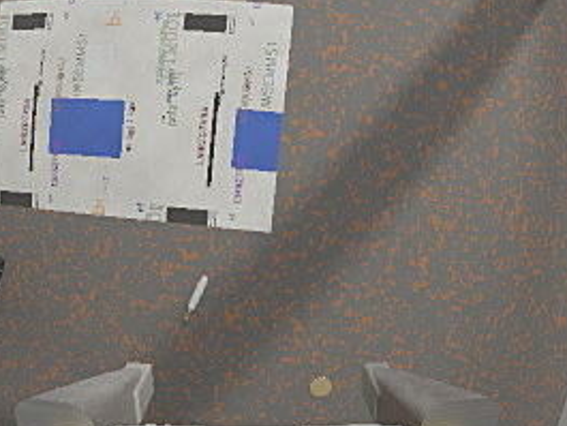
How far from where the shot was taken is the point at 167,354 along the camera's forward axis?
1.458 feet

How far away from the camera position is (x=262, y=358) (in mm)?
449

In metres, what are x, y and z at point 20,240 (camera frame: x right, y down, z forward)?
(-0.267, 0.027, 0.419)

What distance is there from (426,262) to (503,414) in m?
0.230

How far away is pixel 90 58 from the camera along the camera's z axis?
0.394 metres

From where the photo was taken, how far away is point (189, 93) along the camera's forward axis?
0.404 meters

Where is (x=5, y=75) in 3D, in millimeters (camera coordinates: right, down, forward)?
(-275, -139, 391)

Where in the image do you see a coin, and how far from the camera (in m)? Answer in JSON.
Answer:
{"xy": [322, 386], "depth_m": 0.455}

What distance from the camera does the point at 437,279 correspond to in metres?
0.443

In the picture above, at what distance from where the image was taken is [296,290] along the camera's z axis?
0.438 m

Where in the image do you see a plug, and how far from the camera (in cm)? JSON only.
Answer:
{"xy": [195, 296], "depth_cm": 42.7}

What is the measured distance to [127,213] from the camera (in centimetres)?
41.9

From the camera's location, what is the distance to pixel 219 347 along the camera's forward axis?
17.53 inches
